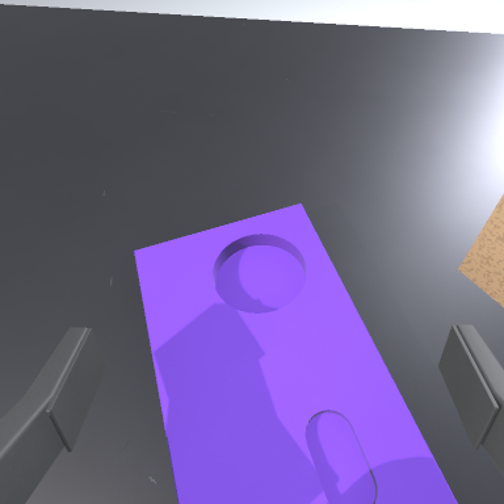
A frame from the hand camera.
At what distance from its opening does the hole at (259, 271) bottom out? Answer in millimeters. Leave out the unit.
8
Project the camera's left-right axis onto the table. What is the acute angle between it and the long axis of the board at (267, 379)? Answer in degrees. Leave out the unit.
73
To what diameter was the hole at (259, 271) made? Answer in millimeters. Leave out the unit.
39
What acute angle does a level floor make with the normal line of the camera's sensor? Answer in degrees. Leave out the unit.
54
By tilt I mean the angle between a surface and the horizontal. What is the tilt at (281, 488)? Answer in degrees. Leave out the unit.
0
